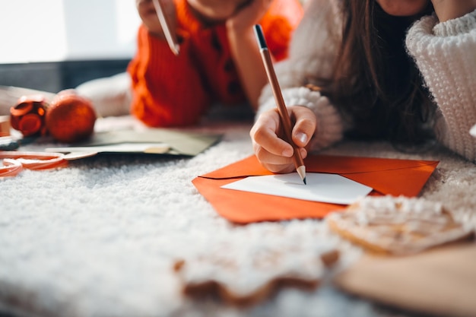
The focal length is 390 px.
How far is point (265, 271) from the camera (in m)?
0.230
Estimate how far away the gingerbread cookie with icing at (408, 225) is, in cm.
27.9
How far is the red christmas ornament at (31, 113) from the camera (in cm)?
66.4
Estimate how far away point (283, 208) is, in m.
0.405
